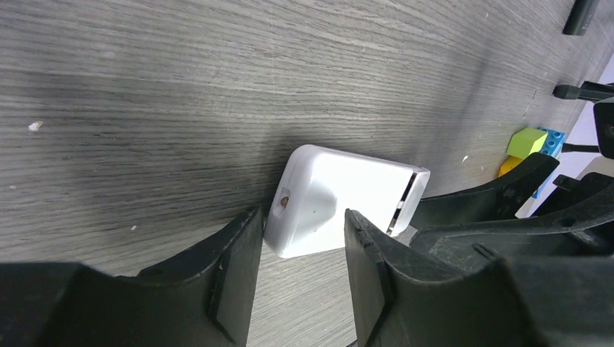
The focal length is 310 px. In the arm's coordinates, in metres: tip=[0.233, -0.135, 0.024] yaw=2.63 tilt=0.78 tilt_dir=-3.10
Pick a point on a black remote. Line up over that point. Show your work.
Black remote: at (581, 18)
Going straight down, the gripper lands at: (300, 212)
Error right in the picture ≈ 0.381 m
Error up in the picture ≈ 0.079 m
Picture right, in the arm's axes = (cos(yaw), sin(yaw)) = (cos(2.63), sin(2.63)) = (-0.872, 0.490)
Picture up, in the arm's axes = (-sin(yaw), cos(yaw)) = (-0.490, -0.872)
Move = error right × picture right + error up × picture up = 0.381 × (-0.872, 0.490) + 0.079 × (-0.490, -0.872) = (-0.371, 0.118) m
New position = tip + move = (0.233, -0.135) + (-0.371, 0.118) = (-0.138, -0.017) m
Distance to move = √((-0.371)² + 0.118²) = 0.389 m
Lined up to begin with (within 0.02 m)? 0.389 ≥ 0.02, so no
